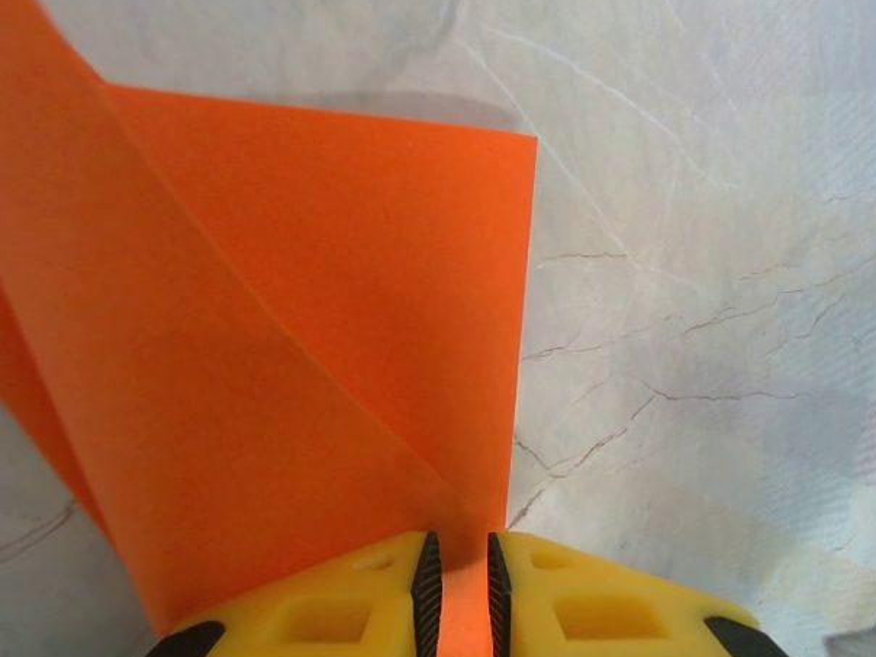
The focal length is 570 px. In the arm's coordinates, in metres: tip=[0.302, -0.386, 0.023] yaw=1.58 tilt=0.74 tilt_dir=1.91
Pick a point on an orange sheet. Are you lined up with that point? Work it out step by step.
Orange sheet: pixel (263, 299)
Where the gripper would land, going straight down: (446, 549)
Offset right in the image ≈ -0.028 m
Offset up in the image ≈ 0.045 m
Image right, in the arm's axes = (cos(yaw), sin(yaw)) = (cos(1.58), sin(1.58)) = (-0.009, 1.000)
Image up, in the arm's axes = (-sin(yaw), cos(yaw)) = (-1.000, -0.009)
Move = offset right * image right + offset up * image up = -0.028 * (-0.009, 1.000) + 0.045 * (-1.000, -0.009) = (-0.045, -0.028) m
Target = tip + move = (0.302, -0.386) + (-0.045, -0.028) = (0.257, -0.414) m
Distance to move = sqrt((-0.045)^2 + (-0.028)^2) = 0.053 m
Lined up (within 0.02 m)? 0.053 >= 0.02, so no
